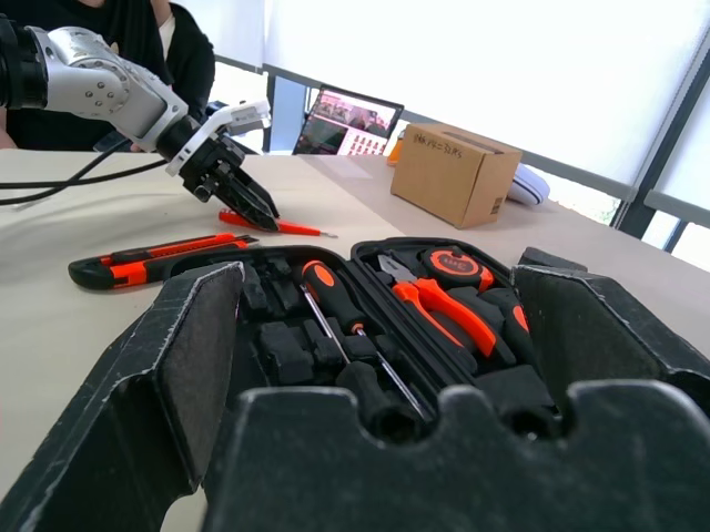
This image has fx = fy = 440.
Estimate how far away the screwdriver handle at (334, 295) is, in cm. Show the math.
Actual size ≈ 2.4 cm
Edges: (320, 305), (345, 288)
Size in the image = √((345 − 320)² + (305 − 288)²) = 30 px
Distance from the camera = focal length × actual size / size in the image = 440 × 2.4 / 30 = 35.2 cm
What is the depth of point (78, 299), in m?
0.318
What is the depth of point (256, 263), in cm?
35.4
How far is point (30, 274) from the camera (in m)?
0.336
